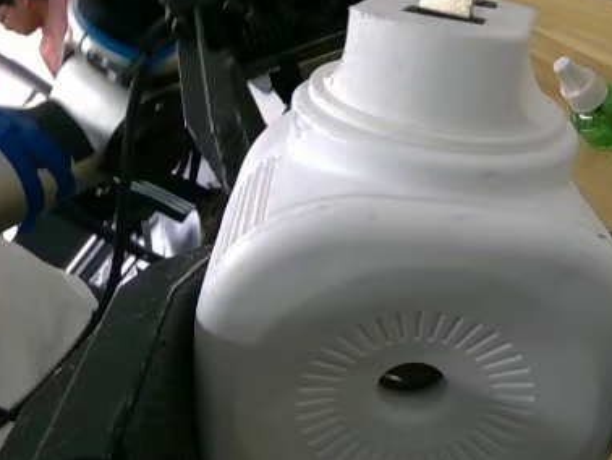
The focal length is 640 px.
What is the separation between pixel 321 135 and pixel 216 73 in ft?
0.34

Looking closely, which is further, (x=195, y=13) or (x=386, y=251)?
(x=195, y=13)

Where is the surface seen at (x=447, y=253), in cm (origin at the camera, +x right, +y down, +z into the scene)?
(1.5, 0.2, 6.7)

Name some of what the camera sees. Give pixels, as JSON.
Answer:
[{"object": "person", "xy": [8, 10]}]

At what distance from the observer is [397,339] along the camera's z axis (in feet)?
0.25

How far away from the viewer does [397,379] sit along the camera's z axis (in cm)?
8.3

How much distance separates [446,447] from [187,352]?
3.6cm

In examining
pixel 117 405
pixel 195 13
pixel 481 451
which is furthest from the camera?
pixel 195 13

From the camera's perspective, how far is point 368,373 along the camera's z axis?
0.08m

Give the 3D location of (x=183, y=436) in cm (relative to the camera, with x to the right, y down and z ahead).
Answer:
(-1.4, 2.5, 7.8)

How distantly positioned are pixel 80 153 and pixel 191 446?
276 mm

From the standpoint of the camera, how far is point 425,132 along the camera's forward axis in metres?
0.07

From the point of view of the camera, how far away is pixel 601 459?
0.270ft

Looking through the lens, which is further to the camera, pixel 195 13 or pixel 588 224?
pixel 195 13

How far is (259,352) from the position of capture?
7.4 cm

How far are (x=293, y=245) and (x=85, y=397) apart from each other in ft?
0.08

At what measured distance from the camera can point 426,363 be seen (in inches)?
3.22

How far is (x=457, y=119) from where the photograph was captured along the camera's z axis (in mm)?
69
